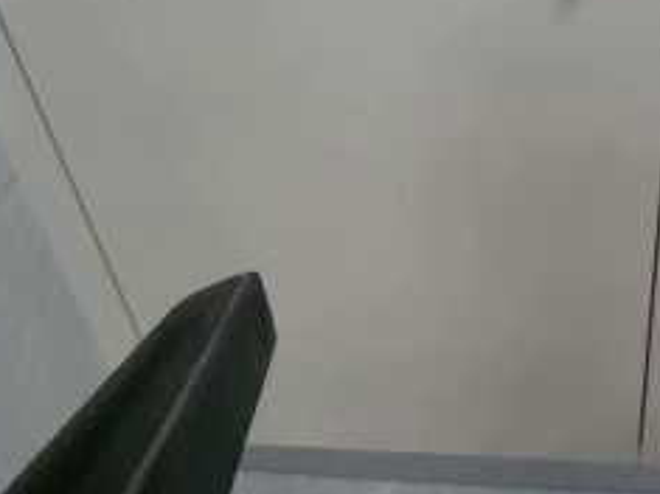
**Question:** What's the range from the camera to the cabinet doors at (490, 133)?
1) 54.4 cm
2) 32.3 cm
3) 91.8 cm
**Answer:** 1

**Question:** For this image, determine the depth of the spot at (431, 237).
1) 260.9 cm
2) 60.5 cm
3) 541.7 cm
4) 125.7 cm
**Answer:** 2

**Question:** Quick one: depth of the spot at (560, 119)?
1) 89.5 cm
2) 52.6 cm
3) 152.1 cm
**Answer:** 2

**Question:** Estimate the camera's range to the spot at (591, 397).
1) 439.3 cm
2) 235.3 cm
3) 67.5 cm
4) 126.1 cm
**Answer:** 3

**Question:** Estimate depth: the spot at (32, 200).
1) 28.4 cm
2) 18.8 cm
3) 42.8 cm
4) 64.7 cm
**Answer:** 4

**Question:** How far away from the viewer does the spot at (439, 150) sit?
1) 37.4 cm
2) 56.0 cm
3) 83.8 cm
**Answer:** 2

**Question:** Is the spot at (652, 287) out past 28 cm from the camera?
1) Yes
2) No
**Answer:** 1

